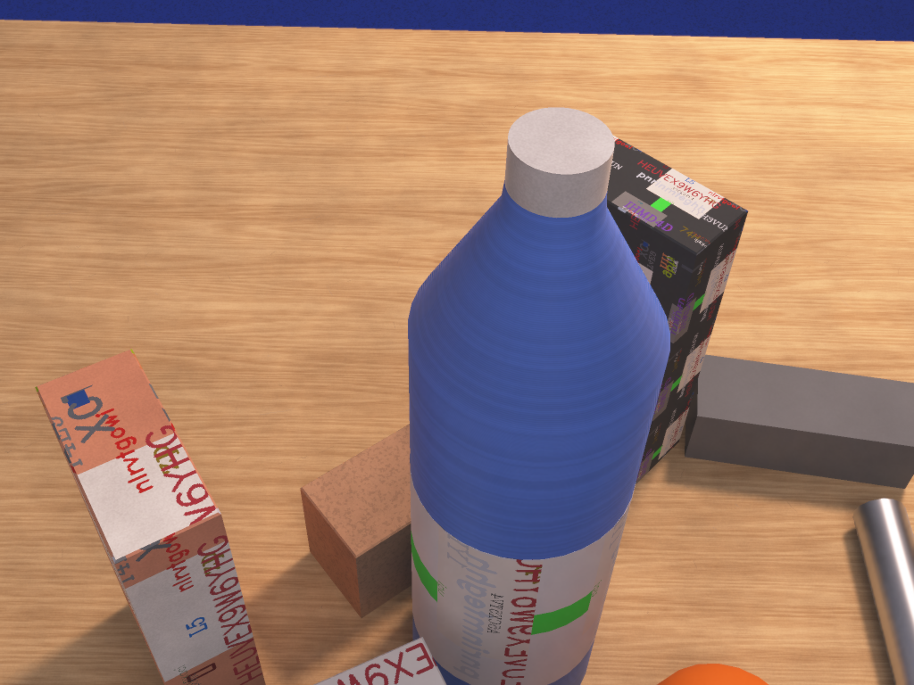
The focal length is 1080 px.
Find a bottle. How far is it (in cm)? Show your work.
Pixel: (529, 414)
Edge pixels: (409, 396), (658, 396)
Span in pixels = 658 - 409 = 249 px
True span ≈ 8.3 cm
Depth = focal length · true span / span in pixels = 1080 · 8.3 / 249 = 36.0 cm
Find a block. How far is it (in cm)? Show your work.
Pixel: (802, 421)
Edge pixels: (796, 472), (810, 370)
Span in pixels = √((810 - 796)² + (472 - 370)²) = 103 px
True span ≈ 5.8 cm
Depth = focal length · true span / span in pixels = 1080 · 5.8 / 103 = 60.8 cm
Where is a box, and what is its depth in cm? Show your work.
Pixel: (154, 523)
Edge pixels: (107, 554), (217, 506)
Span in pixels = √((217 - 107)² + (554 - 506)²) = 120 px
True span ≈ 3.9 cm
Depth = focal length · true span / span in pixels = 1080 · 3.9 / 120 = 35.1 cm
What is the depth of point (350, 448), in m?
0.613
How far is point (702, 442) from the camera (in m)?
0.602
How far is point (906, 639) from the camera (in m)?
0.518
